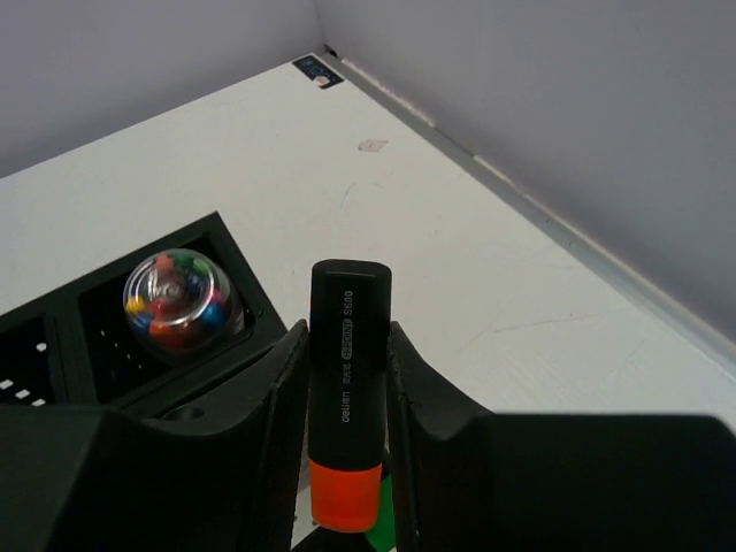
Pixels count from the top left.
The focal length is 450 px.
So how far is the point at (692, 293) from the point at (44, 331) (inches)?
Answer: Approx. 16.5 in
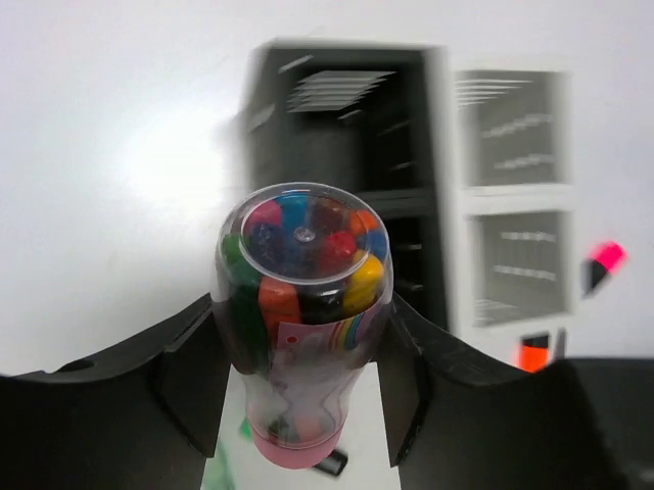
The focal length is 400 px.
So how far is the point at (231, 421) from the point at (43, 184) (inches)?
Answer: Approx. 9.8 in
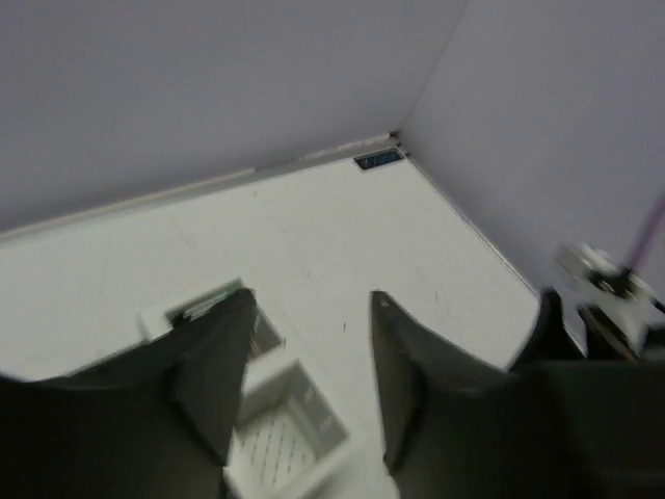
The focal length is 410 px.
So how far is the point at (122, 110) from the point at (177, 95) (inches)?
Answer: Approx. 2.5 in
